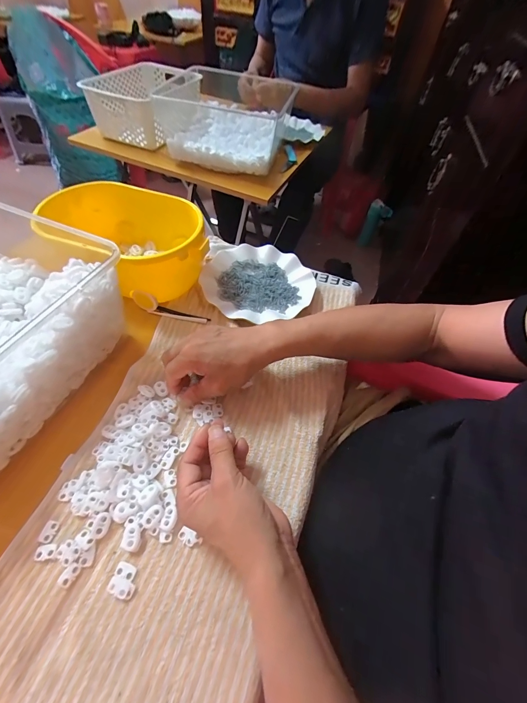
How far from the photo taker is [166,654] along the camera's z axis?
0.811 feet

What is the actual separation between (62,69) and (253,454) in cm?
157.5

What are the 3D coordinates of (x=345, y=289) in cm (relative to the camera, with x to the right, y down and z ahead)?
(14.6, -11.1, 52.8)

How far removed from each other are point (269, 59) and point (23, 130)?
149.0 cm

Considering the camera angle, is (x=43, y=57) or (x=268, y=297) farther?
(x=43, y=57)

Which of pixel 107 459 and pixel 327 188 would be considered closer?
pixel 107 459

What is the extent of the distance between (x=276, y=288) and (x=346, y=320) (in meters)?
0.162

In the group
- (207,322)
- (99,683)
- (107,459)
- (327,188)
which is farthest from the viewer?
(327,188)

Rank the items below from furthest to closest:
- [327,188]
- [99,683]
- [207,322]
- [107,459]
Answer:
[327,188] → [207,322] → [107,459] → [99,683]

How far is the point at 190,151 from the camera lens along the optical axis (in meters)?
0.729

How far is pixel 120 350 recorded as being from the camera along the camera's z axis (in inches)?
16.42

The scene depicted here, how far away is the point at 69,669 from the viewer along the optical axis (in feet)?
0.780

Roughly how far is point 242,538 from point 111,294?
0.953ft

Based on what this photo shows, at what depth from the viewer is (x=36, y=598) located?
10.28 inches

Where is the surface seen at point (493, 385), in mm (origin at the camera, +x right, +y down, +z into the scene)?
(312, 46, 400)

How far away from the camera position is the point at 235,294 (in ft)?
1.585

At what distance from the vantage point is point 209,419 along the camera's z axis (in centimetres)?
36.1

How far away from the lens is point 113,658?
0.243 m

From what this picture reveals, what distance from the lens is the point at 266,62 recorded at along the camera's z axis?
1172 mm

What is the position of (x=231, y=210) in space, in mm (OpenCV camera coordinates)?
(-145, -642, 1342)

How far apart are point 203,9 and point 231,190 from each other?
1.260 meters

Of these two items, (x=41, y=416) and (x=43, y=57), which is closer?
(x=41, y=416)

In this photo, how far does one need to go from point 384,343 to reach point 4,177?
2255 millimetres
